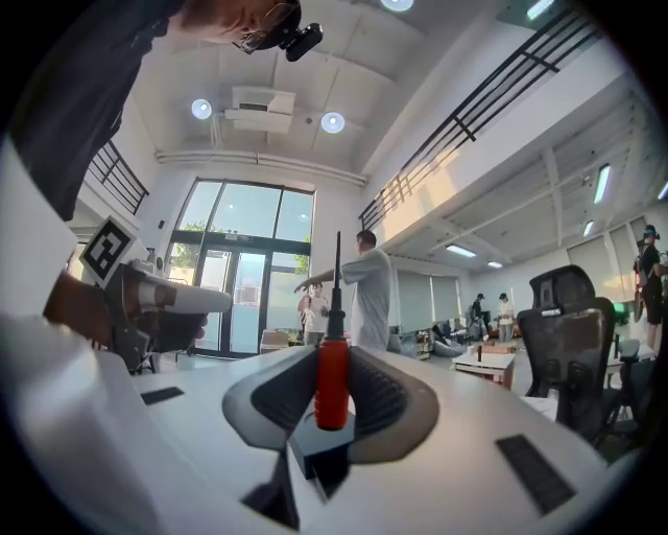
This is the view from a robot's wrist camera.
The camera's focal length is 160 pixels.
### Determine whether the red handle at [332, 379] is located at a distance greater than 6 centimeters from the camera. Write 1 for yes and 0 for no.
1

### which one is more distant the surface at [410, 156] or the surface at [451, 296]
The surface at [451, 296], I'd say.

### camera to the surface at [249, 191] distance pls
Around 374 centimeters.

### Is it the surface at [405, 243] or the surface at [292, 201] that's farther from the camera?
Looks like the surface at [292, 201].

### Give me the range from the camera to the surface at [295, 224].
That's 392 centimeters.

